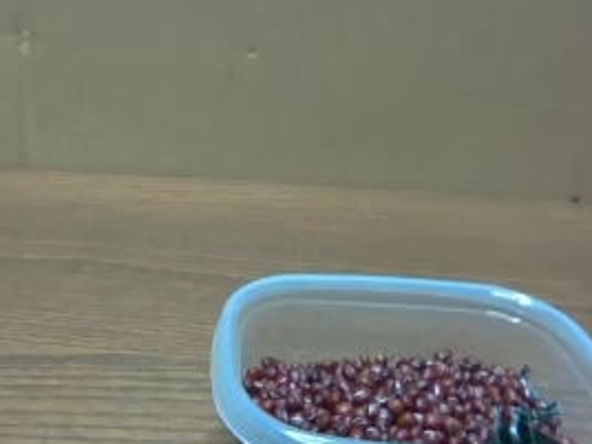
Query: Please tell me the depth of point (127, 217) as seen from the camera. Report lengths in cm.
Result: 54.8 cm.
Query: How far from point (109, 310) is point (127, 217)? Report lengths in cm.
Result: 12.7 cm.
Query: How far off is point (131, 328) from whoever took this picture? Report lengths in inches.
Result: 16.7 in.
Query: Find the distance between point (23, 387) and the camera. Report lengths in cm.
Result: 36.5 cm.
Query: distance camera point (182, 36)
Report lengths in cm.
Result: 57.6 cm.
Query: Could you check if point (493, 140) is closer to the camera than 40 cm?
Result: Nope.
